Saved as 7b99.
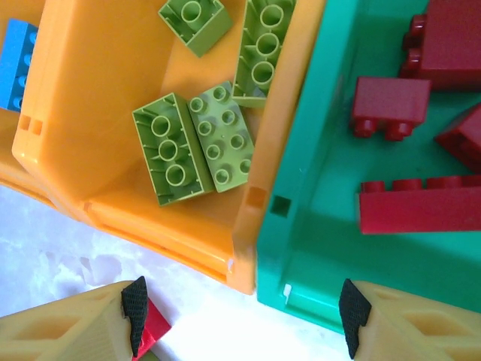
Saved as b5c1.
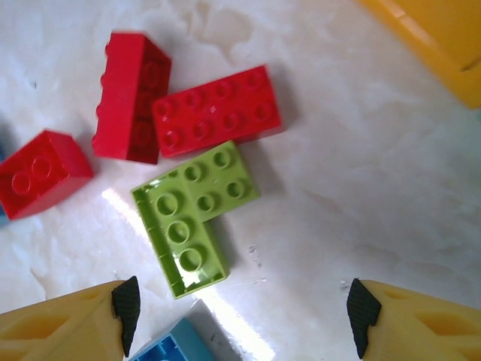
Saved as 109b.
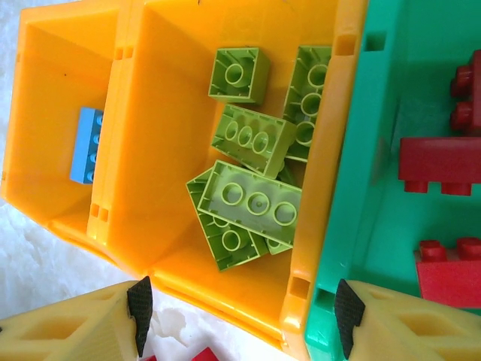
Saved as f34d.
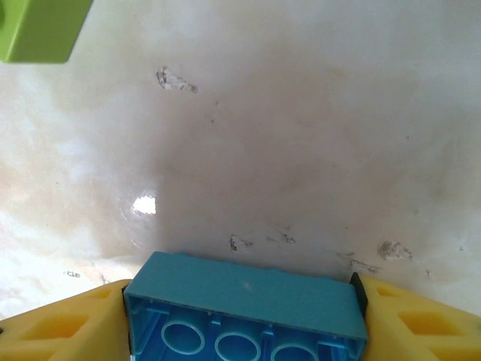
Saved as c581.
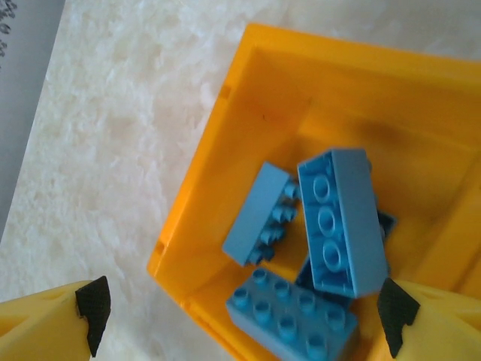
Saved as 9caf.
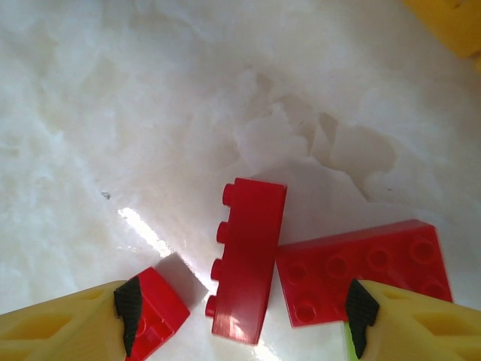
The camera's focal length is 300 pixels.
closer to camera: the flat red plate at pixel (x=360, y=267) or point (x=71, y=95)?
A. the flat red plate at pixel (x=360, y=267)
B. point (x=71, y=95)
A.
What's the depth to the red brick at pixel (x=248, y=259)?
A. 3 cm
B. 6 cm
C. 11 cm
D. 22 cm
C.
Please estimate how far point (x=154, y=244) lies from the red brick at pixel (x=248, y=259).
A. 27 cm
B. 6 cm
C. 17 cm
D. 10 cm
B.
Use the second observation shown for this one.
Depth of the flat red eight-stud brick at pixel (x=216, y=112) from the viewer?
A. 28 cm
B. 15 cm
B.
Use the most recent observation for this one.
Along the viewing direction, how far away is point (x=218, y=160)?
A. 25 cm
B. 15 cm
B.
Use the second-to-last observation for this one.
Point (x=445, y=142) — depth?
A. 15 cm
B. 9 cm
A.
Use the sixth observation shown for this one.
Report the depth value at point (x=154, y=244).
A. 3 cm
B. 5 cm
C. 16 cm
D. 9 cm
C.
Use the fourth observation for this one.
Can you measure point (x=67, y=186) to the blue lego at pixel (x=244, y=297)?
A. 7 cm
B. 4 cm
A.
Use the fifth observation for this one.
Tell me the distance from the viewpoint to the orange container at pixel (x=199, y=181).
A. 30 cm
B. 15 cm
B.
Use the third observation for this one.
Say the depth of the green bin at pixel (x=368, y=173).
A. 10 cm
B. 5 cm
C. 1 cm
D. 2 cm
A.
